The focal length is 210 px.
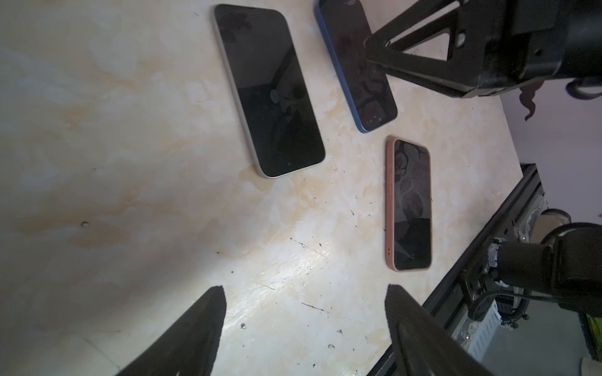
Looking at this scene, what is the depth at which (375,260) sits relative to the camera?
23.8 centimetres

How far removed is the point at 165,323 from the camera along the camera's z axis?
0.467 ft

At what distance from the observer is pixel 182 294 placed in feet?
0.488

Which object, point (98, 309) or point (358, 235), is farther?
point (358, 235)

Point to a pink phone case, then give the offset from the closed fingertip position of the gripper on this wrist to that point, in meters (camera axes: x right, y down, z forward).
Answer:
(409, 206), offset (0.133, -0.020, 0.169)

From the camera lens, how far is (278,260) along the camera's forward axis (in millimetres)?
185

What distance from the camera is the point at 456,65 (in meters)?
0.133

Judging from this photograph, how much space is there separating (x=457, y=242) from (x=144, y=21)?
43.6 cm

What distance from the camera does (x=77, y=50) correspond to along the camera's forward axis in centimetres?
13.6

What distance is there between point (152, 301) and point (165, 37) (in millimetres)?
180

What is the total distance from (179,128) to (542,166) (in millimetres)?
736

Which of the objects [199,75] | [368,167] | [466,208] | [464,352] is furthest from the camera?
[466,208]

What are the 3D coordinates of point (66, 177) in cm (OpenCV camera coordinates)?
(-14.4, -0.1, 12.7)

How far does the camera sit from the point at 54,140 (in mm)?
126

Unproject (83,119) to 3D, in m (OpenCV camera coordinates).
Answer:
(-0.140, -0.036, 0.134)

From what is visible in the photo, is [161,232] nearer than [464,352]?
No

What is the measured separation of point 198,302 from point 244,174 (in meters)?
0.111

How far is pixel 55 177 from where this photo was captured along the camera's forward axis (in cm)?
12.5
